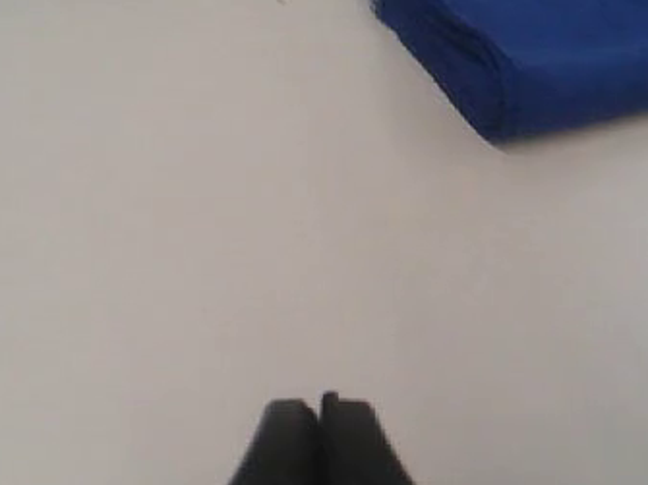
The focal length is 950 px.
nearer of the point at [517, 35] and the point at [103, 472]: the point at [103, 472]
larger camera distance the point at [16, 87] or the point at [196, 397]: the point at [16, 87]
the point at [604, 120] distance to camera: 34.1 centimeters
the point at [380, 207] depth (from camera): 31.8 centimeters
